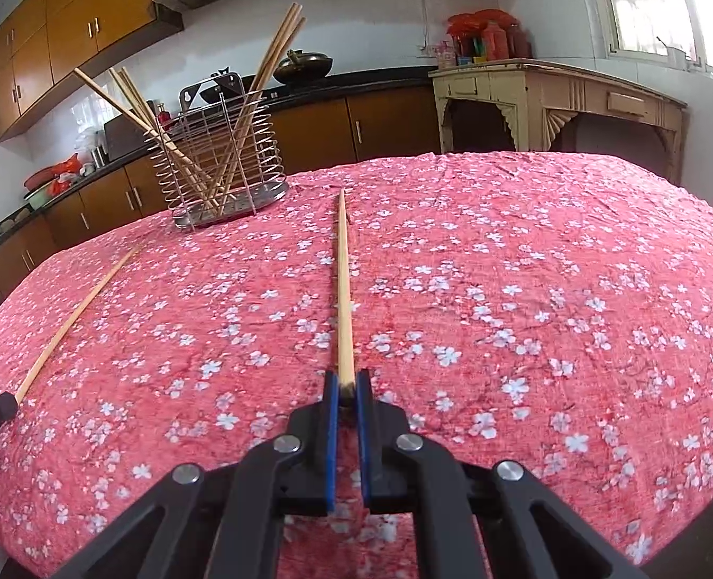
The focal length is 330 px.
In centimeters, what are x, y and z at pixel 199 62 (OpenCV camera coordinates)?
(-92.3, -137.3, 142.4)

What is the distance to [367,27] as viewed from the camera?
1455mm

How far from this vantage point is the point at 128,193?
1.300 meters

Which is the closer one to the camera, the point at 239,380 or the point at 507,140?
the point at 239,380

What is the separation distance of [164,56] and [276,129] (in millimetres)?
1107

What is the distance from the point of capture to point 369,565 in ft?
0.232

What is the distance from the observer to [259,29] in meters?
1.380

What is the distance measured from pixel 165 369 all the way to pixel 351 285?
117mm

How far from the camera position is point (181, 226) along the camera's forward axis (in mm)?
328

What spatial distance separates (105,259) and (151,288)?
192mm

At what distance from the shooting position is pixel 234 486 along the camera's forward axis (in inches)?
2.31

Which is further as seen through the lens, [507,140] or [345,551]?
[507,140]

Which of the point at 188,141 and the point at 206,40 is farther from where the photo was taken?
the point at 206,40

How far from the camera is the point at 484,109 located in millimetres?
1256

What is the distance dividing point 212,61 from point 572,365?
84.29 inches

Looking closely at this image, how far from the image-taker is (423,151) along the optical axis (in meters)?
1.405

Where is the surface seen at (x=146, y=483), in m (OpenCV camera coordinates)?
(-0.086, 0.079, 0.095)
